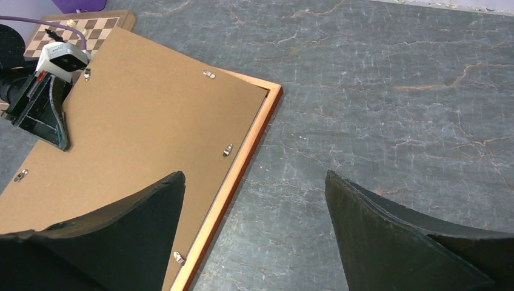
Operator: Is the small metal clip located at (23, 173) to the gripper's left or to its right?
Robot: left
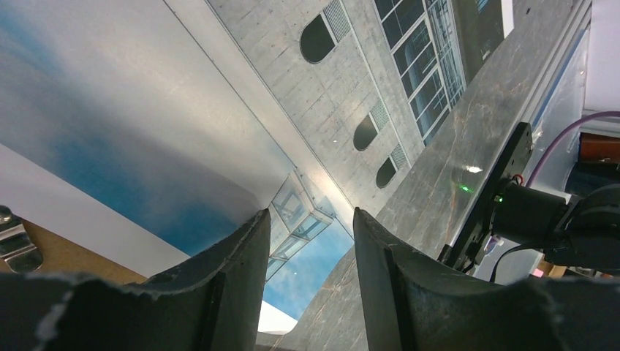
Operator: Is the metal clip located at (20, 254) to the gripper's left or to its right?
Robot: left
